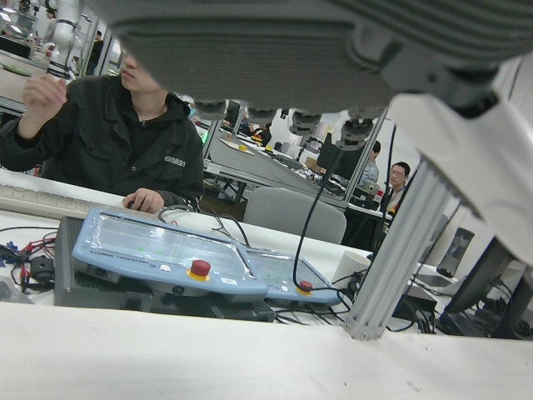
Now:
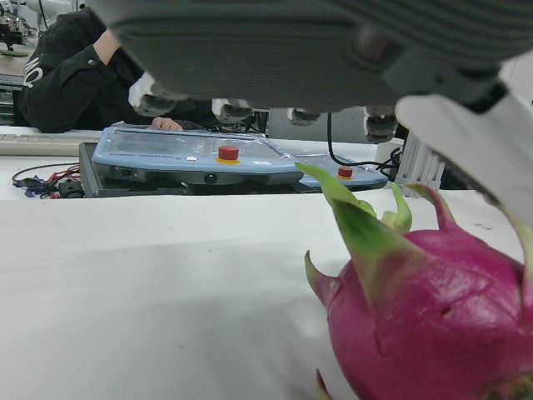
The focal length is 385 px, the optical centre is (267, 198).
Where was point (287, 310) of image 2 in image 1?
out of view
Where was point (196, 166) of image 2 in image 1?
[168, 277]
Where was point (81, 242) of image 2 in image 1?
[45, 368]
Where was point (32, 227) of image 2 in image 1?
[3, 342]
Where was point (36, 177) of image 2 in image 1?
[11, 244]
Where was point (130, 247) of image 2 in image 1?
[89, 381]
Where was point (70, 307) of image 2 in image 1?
out of view
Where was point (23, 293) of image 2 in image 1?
out of view
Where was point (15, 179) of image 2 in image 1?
out of view
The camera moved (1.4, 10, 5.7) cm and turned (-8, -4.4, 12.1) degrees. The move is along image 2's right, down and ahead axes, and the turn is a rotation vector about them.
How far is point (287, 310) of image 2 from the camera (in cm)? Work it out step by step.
In image 1: out of view, so can't triangulate
Depth ≈ 27.1 cm
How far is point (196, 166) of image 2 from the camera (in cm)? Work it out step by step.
In image 1: (168, 277)
Lens distortion: small
Corrected for the turn = (168, 277) rotated by (8, 4.4, -12.1) degrees = (213, 237)
Parallax in y = 237 − 166 = 71 px
Pixels from centre = 237 − 198 = 39 px
Depth = (focal length × move down − pixels from centre × move ahead) ÷ parallax = (385 × 10 − 39 × 5.7) ÷ 71 = (3850 − 222.3) ÷ 71 = 3627.7 ÷ 71 = 51.1 cm
